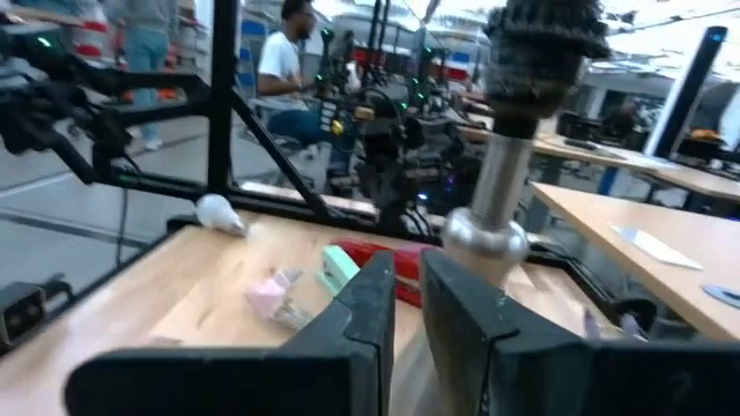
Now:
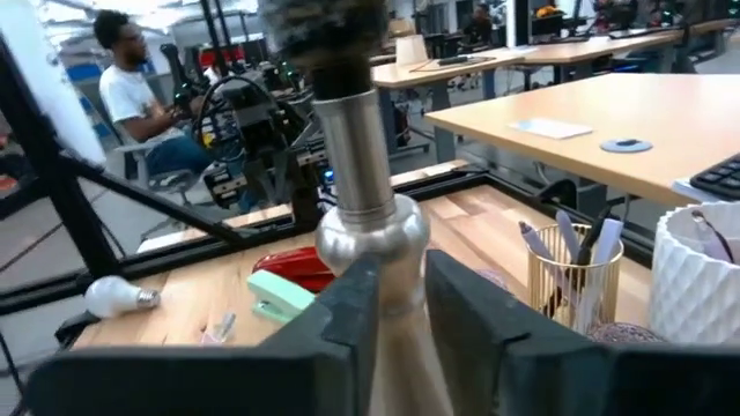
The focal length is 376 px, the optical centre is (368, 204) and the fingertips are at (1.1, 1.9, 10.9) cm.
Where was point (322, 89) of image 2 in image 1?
[499, 127]
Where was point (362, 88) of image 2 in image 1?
[528, 137]
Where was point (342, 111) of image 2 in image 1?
[507, 150]
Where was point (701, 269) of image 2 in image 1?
out of view
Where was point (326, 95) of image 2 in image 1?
[501, 135]
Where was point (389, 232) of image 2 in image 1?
[497, 238]
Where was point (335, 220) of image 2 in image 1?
[463, 215]
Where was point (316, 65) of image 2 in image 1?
[501, 112]
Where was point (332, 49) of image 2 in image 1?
[516, 106]
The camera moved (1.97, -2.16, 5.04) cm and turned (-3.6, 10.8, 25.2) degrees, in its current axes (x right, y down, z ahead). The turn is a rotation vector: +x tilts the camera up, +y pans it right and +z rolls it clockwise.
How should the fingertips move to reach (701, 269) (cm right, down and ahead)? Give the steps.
In image 1: out of view, so can't triangulate
Depth ≈ 25.7 cm
Right of the camera ≈ 23.1 cm
Down from the camera ≈ 4.5 cm
Offset = (right, down, depth) − fingertips = (23.1, 4.5, 25.7) − (1.1, 1.9, 10.9) = (22.0, 2.6, 14.8) cm
Would closing now pinch that exact spot? no
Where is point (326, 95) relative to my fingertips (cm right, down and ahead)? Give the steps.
In image 1: (501, 135)
Lens distortion: small
Corrected for the turn = (501, 135) rotated by (3.6, -10.8, -25.2) degrees = (384, 80)
Disparity in x = 384 − 326 = 58 px
Pixels from centre = 384 − 368 = 16 px
Depth = (focal length × move right − pixels from centre × move ahead) / disparity = (376 × 1.97 − 16 × 5.04) / 58 = (740.72 − 80.64) / 58 = 660.08 / 58 = 11.4 cm
Right of the camera = (x − centre x) × depth / focal length = (326 − 368) × 11.4 / 376 = -1.3 cm
Down from the camera = (y − centre y) × depth / focal length = (95 − 204) × 11.4 / 376 = -3.3 cm
Offset = (right, down, depth) − fingertips = (-1.3, -3.3, 11.4) − (1.1, 1.9, 10.9) = (-2.4, -5.2, 0.5) cm
Would closing now pinch that exact spot? no
